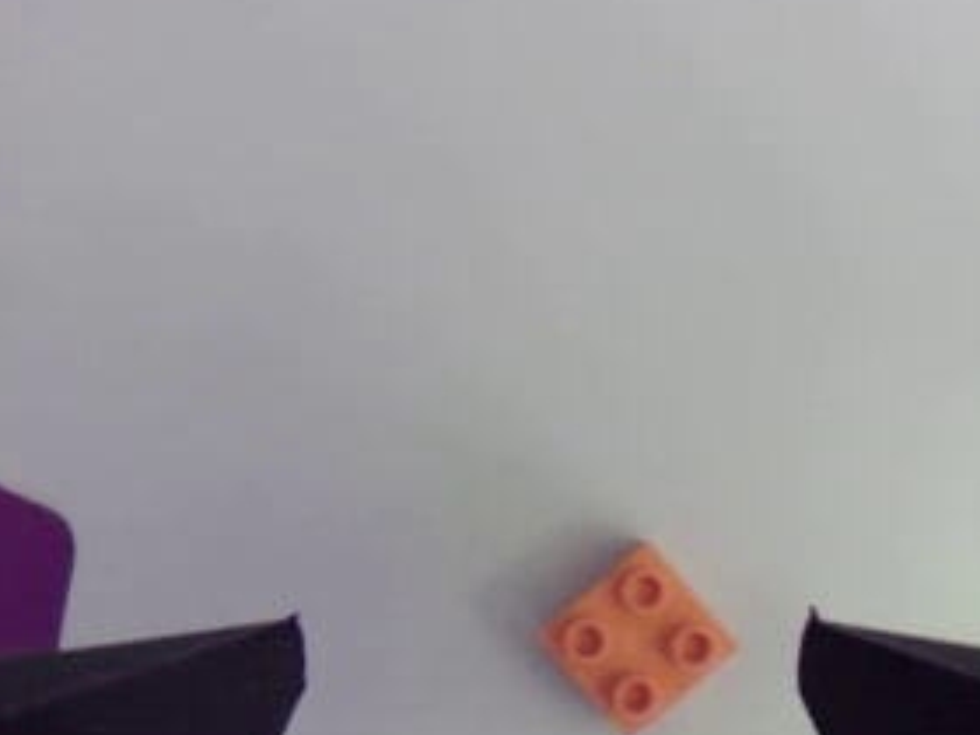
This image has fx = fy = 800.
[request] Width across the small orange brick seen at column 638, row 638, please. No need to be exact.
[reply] Measured across, the small orange brick seen at column 638, row 638 comes to 31 mm.
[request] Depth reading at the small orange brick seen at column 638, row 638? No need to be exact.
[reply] From where the picture was taken, the small orange brick seen at column 638, row 638 is about 164 mm away.
